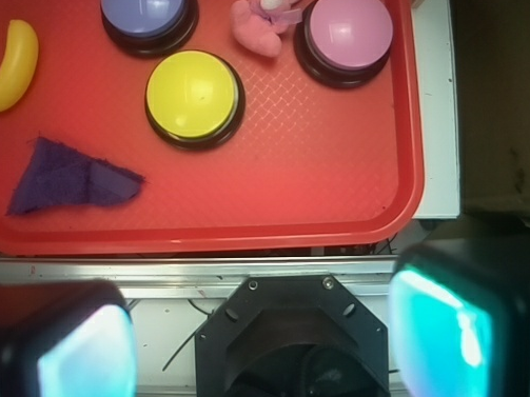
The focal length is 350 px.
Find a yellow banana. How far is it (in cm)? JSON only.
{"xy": [12, 64], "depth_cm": 30.2}
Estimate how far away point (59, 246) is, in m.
0.299
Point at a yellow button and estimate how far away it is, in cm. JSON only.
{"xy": [193, 96], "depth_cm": 28.6}
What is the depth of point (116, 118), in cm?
32.0
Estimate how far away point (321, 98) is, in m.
0.325
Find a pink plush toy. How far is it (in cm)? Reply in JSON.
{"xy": [265, 16], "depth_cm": 30.5}
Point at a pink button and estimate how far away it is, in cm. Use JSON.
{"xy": [349, 30], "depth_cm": 29.7}
